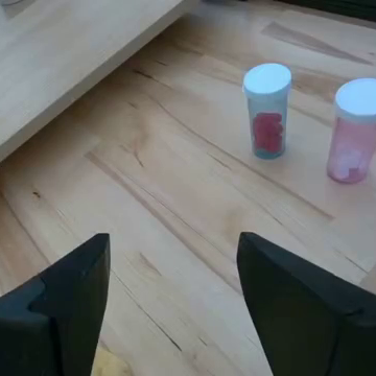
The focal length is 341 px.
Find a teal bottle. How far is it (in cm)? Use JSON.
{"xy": [265, 108], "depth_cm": 20.2}
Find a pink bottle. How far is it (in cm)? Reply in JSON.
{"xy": [359, 128], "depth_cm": 17.4}
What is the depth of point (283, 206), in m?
0.219
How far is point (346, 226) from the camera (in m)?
0.200
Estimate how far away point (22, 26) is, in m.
0.384
